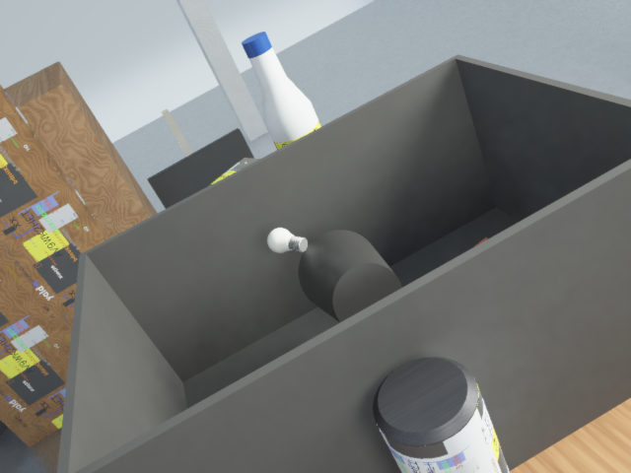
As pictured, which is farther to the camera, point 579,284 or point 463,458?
point 579,284

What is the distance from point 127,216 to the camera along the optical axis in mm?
2083

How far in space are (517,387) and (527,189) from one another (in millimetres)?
232

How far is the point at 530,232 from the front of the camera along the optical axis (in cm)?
29.7

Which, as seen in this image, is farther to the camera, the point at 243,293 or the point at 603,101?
the point at 243,293

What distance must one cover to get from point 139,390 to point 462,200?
0.356m

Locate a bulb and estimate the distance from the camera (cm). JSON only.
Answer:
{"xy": [285, 241], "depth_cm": 47.4}

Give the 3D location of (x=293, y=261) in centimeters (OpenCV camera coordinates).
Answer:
(-2.1, 2.4, 55.8)

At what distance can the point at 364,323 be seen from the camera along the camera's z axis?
11.35 inches

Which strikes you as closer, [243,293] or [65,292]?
[243,293]

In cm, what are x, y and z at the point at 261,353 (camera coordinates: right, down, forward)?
(-5.2, 11.4, 56.4)

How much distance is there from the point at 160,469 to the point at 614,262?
26.8 centimetres

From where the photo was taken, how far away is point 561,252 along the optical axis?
31.0 centimetres

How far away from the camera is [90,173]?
1.980 m

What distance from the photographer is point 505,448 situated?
0.365 meters

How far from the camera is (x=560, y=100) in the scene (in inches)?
16.07

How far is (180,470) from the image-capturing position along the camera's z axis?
29.1cm

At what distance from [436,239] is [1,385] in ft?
5.567

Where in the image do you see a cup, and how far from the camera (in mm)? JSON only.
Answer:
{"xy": [344, 274], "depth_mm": 383}
